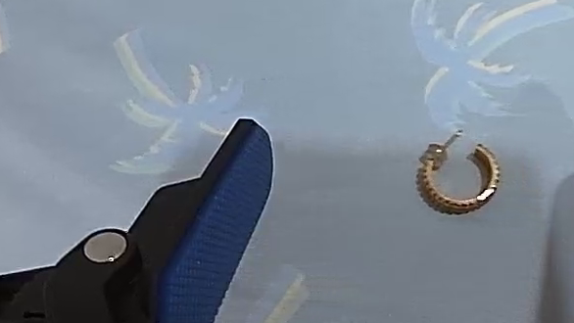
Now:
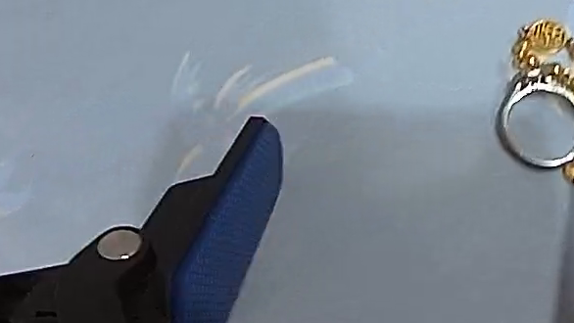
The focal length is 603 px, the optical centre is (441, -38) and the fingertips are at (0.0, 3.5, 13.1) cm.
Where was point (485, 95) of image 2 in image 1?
out of view
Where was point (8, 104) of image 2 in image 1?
[229, 35]
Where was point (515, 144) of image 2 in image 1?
out of view
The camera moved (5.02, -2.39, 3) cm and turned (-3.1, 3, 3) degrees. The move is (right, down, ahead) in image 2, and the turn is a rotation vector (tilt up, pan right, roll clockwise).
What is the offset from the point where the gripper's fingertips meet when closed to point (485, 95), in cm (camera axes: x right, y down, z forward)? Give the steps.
Same point in image 1: out of view, so can't triangulate
Depth by eye ≈ 13.9 cm
Right of the camera = (x − centre x) × depth / focal length = (485 − 441) × 13.9 / 603 = 1.0 cm
Down from the camera = (y − centre y) × depth / focal length = (95 − (-38)) × 13.9 / 603 = 3.1 cm
From the fingertips = (right, down, depth) − fingertips = (1.0, 3.1, 13.9) − (0.0, 3.5, 13.1) = (1.0, -0.4, 0.8) cm
If I closed now, would that point be between the fingertips? maybe
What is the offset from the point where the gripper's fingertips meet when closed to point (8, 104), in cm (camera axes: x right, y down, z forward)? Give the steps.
Same point in image 1: (229, 35)
Lens distortion: too large to triangulate
Depth by eye ≈ 12.9 cm
Right of the camera ≈ -11.7 cm
Down from the camera ≈ 3.9 cm
From the fingertips = (right, down, depth) − fingertips = (-11.7, 3.9, 12.9) − (0.0, 3.5, 13.1) = (-11.7, 0.4, -0.2) cm
If I closed now, would that point be between the fingertips? no
